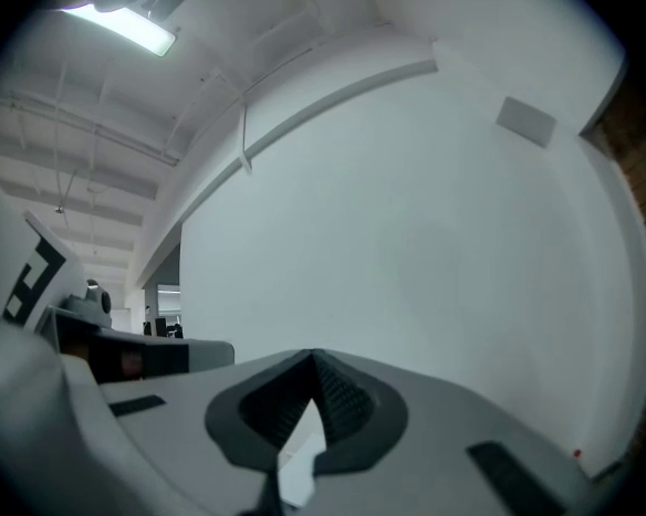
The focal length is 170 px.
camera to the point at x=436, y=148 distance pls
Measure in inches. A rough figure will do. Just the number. 19
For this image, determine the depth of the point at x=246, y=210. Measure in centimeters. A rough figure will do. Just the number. 86
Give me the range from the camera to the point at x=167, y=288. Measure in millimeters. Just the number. 3700
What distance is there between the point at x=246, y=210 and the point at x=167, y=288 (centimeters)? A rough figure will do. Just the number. 509
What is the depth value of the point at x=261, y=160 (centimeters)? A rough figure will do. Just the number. 89
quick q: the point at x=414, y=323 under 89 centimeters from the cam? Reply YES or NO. YES
